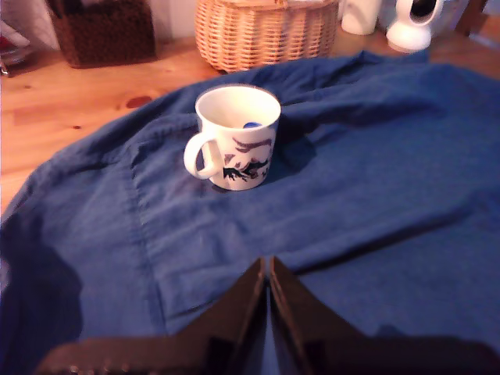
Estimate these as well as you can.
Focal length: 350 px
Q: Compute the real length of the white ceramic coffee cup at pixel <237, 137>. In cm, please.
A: 11.1 centimeters
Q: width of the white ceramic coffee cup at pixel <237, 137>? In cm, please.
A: 7.4 centimeters
